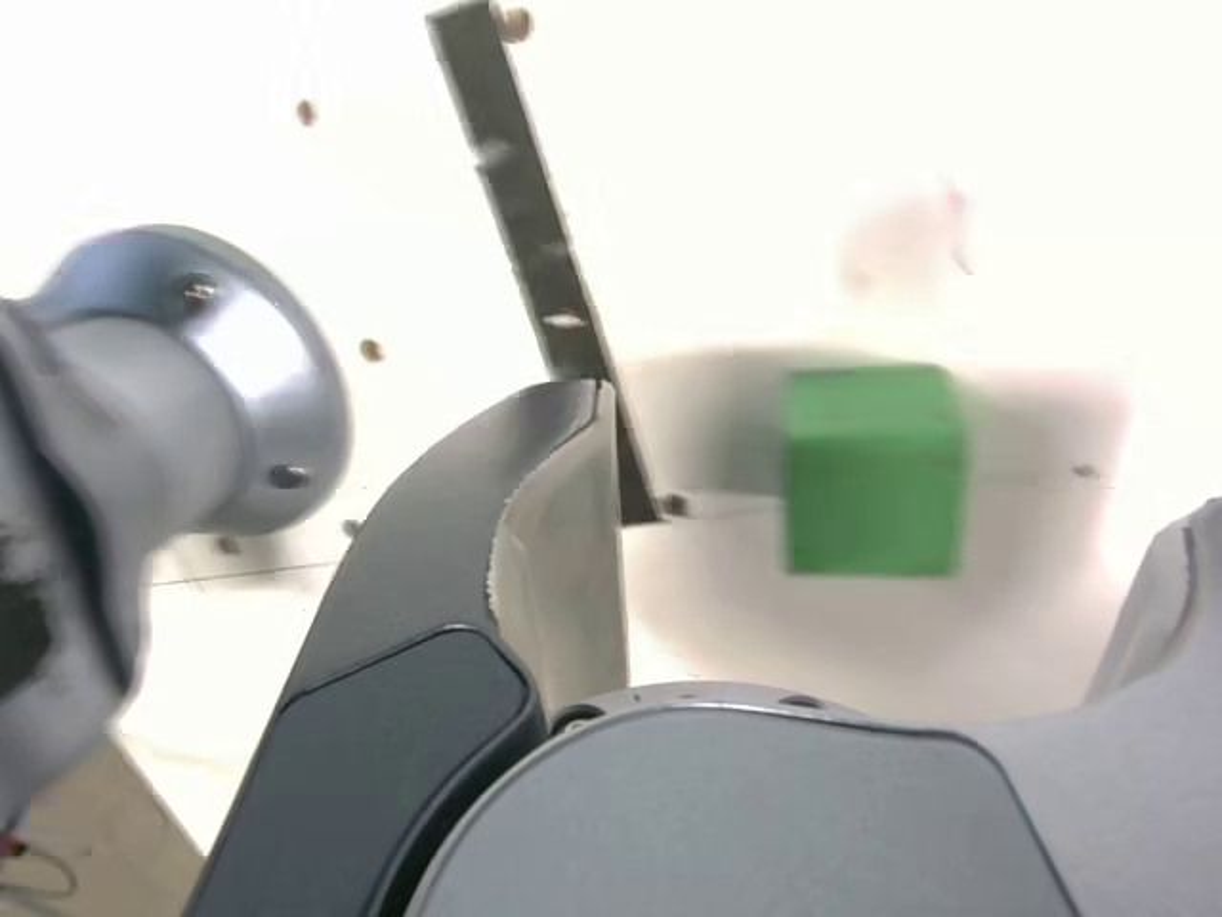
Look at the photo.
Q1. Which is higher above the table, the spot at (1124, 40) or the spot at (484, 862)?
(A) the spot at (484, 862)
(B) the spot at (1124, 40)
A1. A

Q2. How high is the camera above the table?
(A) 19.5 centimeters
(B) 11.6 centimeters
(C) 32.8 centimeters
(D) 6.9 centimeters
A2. A

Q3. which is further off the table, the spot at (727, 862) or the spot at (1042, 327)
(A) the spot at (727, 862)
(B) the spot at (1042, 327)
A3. A

